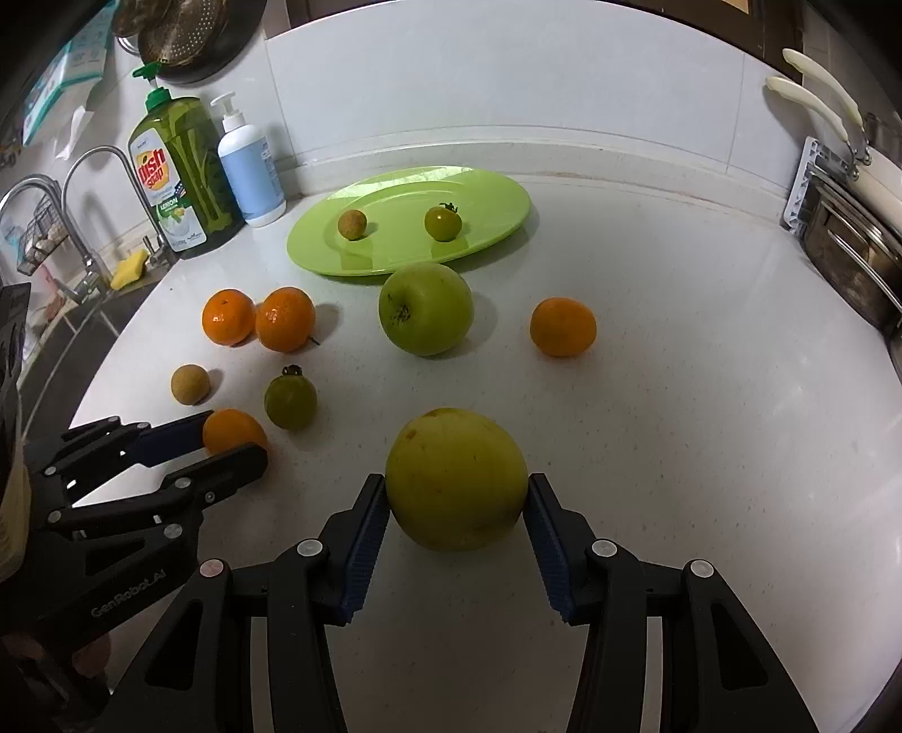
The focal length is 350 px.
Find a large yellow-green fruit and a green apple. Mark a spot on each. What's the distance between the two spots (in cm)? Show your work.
Large yellow-green fruit: at (455, 474), depth ≈ 9.9 cm
Green apple: at (424, 301), depth ≈ 16.1 cm
Offset in the image plane ≈ 6.8 cm
Depth offset = 16.1 − 9.9 = 6.2 cm
Straight-line distance = √(offset in the image plane² + depth offset²) = √(6.8² + 6.2²) = 9.2 cm
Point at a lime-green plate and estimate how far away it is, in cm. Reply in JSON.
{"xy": [493, 204], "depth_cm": 27.9}
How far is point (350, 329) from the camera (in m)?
0.214
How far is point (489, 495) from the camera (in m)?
0.099
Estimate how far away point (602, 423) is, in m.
0.159
